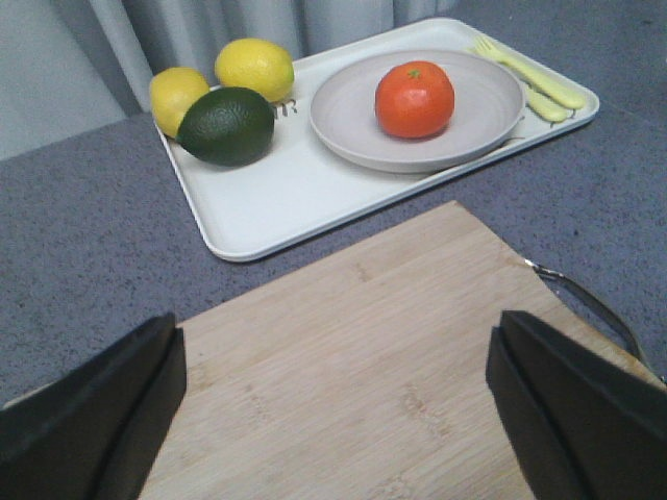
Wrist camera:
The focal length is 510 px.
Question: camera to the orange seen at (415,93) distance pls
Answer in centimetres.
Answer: Looks like 43.3 centimetres.

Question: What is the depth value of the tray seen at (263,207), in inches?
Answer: Close to 16.7 inches.

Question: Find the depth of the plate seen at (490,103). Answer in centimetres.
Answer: Close to 49.8 centimetres.

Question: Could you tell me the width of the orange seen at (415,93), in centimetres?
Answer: 6.7 centimetres

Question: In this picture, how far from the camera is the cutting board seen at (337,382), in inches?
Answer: Its depth is about 11.4 inches.

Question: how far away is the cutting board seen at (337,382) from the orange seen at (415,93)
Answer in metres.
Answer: 0.255 metres or so.

